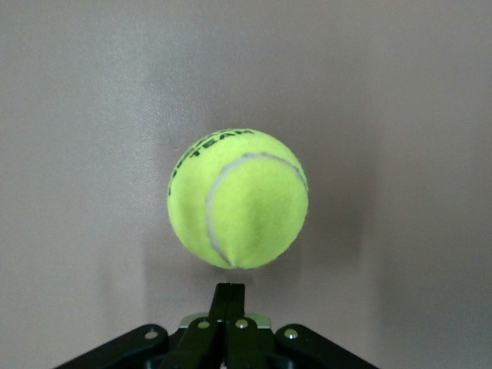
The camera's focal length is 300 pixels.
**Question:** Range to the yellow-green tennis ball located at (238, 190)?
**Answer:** About 11.3 centimetres.

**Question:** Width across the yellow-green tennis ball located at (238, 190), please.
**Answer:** About 5.9 centimetres.

